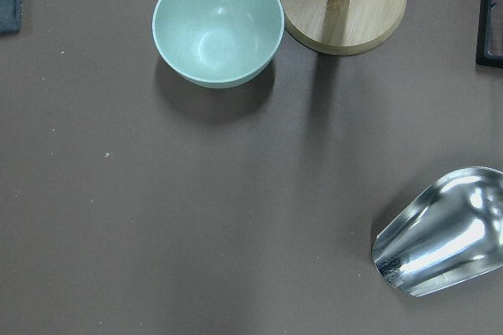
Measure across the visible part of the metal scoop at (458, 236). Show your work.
Actual size ≈ 9.5 cm
Endpoints: (437, 180), (474, 276)
Size in the image = sqrt((474 - 437)^2 + (276 - 180)^2) = 103 px
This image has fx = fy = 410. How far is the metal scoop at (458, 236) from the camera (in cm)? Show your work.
Distance from the camera = focal length * actual size / size in the image = 410 * 9.5 / 103 = 37.8 cm
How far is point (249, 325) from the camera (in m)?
0.408
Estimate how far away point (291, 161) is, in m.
0.442
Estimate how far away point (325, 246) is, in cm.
42.2
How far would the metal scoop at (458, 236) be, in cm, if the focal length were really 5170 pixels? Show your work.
Distance from the camera = focal length * actual size / size in the image = 5170 * 9.5 / 103 = 476.8 cm
